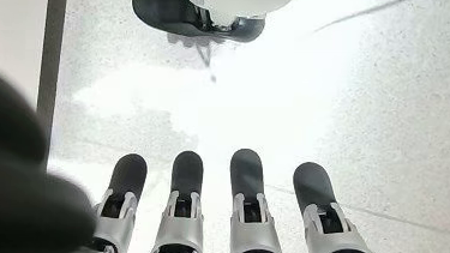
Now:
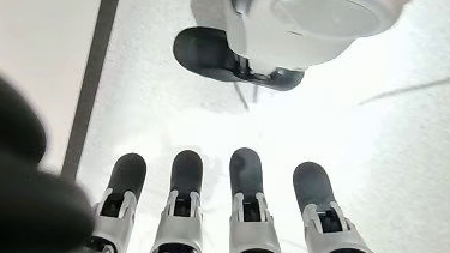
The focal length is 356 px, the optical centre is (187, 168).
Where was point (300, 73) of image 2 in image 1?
[260, 22]
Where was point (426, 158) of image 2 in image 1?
[380, 94]
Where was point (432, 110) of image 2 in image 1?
[384, 48]
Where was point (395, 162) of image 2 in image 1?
[352, 100]
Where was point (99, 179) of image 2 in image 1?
[71, 144]
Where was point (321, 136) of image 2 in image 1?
[283, 82]
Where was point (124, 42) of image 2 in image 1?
[81, 2]
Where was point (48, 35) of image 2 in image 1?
[4, 2]
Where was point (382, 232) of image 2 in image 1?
[343, 166]
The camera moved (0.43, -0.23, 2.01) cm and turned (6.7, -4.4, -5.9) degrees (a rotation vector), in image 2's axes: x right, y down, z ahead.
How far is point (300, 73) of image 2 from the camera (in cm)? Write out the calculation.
In image 1: (260, 22)
Lens distortion: small
Corrected for the turn = (260, 22) rotated by (-6.7, 4.4, 5.9) degrees = (298, 76)
Shift in y = 76 - 73 = 3 px, too small to triangulate
Depth ≈ 42.5 cm
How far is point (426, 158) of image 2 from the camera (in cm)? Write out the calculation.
In image 1: (380, 94)
Lens distortion: small
Corrected for the turn = (380, 94) rotated by (-6.7, 4.4, 5.9) degrees = (419, 156)
Shift in x = 419 - 426 = -7 px, too small to triangulate
Depth ≈ 42.7 cm
